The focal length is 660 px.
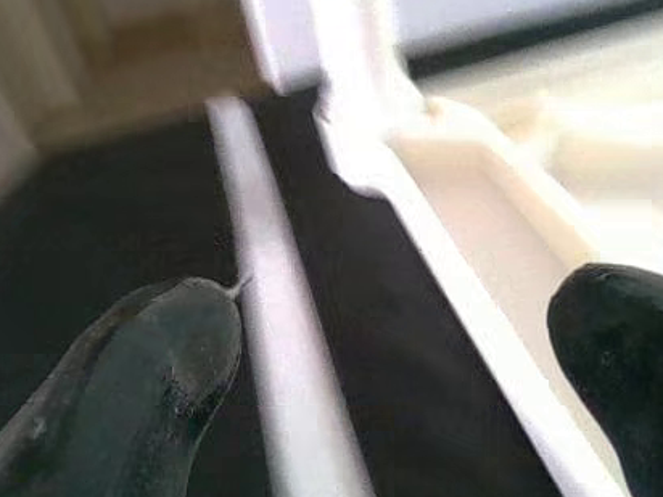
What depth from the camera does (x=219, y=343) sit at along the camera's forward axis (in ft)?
0.30

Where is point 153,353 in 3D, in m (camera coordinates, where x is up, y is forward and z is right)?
(-0.012, 0.074, -0.020)

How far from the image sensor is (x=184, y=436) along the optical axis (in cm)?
7.7

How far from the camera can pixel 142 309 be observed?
0.261ft

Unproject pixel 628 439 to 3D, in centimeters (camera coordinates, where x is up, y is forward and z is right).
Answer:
(-2.4, 8.0, 3.7)

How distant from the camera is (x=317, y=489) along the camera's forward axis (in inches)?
10.43

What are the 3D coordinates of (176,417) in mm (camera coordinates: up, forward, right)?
(-19, 74, -18)

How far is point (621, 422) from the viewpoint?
3.23 inches

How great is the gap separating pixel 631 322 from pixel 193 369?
2.14 inches

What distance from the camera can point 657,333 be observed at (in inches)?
2.91

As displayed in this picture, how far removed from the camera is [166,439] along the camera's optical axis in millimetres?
71

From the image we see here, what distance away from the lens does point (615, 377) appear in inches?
3.27

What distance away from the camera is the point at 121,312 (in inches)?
3.13
